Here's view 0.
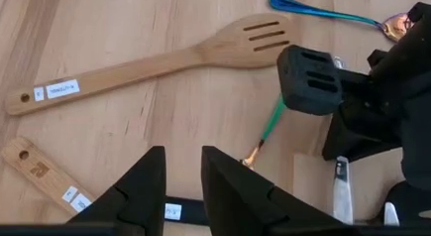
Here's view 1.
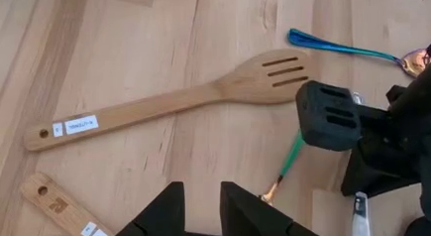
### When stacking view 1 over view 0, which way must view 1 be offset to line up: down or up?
up

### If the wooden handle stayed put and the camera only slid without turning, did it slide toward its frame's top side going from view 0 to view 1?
yes

